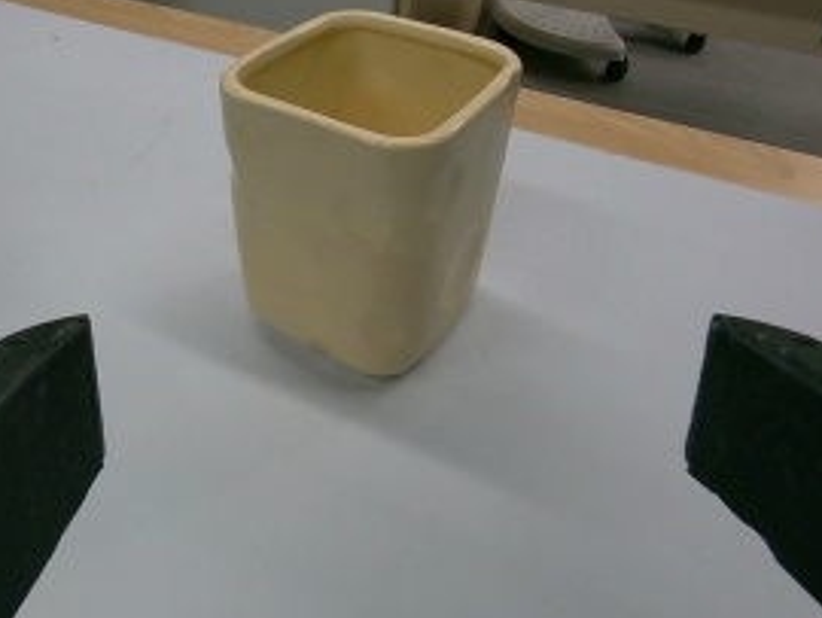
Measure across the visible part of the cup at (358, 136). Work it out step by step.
Actual size ≈ 12.6 cm
Endpoints: (313, 345), (385, 17)
Size in the image = √((385 − 313)² + (345 − 17)²) = 336 px
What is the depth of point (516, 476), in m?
0.230
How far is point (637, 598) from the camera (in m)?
0.200
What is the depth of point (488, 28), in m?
1.957
